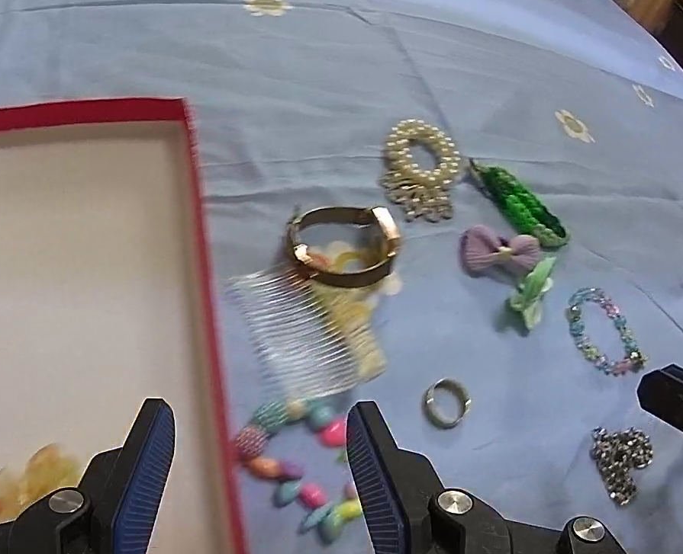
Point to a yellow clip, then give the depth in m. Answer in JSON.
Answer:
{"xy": [29, 478], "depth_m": 0.129}

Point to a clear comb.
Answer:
[300, 337]

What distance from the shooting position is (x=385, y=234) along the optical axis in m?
0.25

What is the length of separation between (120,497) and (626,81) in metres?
0.80

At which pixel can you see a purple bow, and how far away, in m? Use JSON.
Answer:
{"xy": [498, 248], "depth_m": 0.275}

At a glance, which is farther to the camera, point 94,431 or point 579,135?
point 579,135

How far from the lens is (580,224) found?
346 millimetres

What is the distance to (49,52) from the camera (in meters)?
0.29

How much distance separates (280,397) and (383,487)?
120 mm

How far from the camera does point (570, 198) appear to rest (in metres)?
0.36

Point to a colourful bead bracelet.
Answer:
(298,478)

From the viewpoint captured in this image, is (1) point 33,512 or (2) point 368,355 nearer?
(1) point 33,512

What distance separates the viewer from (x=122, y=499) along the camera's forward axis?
72mm

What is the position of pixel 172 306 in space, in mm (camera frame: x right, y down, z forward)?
(-79, 14, 212)

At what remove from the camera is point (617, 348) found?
283mm

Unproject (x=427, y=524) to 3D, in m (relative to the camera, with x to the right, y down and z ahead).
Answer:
(0.017, 0.044, 0.076)

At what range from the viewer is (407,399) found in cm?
22.0

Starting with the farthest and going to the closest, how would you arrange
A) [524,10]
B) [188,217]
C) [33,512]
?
[524,10] > [188,217] > [33,512]

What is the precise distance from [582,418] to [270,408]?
0.18 meters

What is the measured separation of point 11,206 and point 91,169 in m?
0.05

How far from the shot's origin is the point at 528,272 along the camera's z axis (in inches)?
10.87
